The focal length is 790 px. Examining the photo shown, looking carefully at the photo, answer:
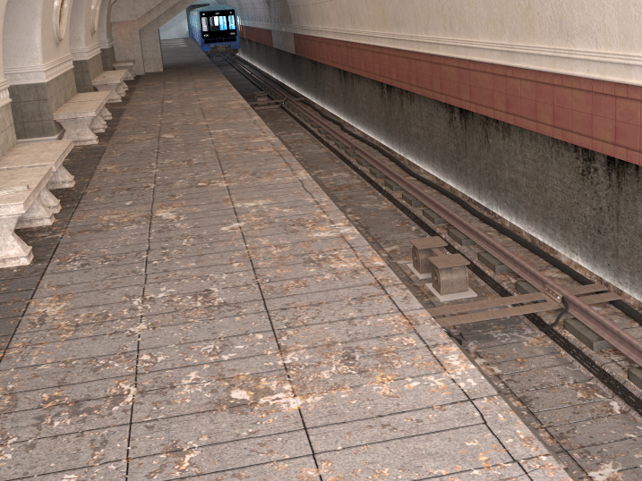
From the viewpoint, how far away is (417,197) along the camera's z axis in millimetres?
11088

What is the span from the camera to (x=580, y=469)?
5.01 meters

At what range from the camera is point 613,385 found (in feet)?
19.3

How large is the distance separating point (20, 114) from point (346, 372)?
9067mm

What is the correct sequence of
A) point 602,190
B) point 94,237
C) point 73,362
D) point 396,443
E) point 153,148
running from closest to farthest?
point 396,443, point 73,362, point 94,237, point 602,190, point 153,148

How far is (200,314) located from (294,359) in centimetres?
97

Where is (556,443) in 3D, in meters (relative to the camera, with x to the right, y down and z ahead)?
(1.57, 1.35, 5.32)

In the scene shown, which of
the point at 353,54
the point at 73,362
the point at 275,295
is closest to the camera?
the point at 73,362

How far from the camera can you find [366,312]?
187 inches

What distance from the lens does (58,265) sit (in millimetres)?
6155

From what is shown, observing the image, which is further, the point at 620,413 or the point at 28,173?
the point at 28,173

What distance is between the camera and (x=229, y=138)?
455 inches

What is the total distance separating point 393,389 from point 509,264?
15.1ft

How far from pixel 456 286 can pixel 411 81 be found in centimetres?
578

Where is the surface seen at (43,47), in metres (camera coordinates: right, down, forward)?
(-4.00, -2.79, 11.50)

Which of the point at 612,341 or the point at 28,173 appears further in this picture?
the point at 28,173

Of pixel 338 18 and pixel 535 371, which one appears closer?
pixel 535 371

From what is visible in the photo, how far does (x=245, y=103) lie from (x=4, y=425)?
40.5 ft

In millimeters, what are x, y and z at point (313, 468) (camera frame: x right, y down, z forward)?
(-27, 914, 3234)

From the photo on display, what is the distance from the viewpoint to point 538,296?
725cm

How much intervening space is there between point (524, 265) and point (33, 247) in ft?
14.8

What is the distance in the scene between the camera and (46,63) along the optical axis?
38.0 feet

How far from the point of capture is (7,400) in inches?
160
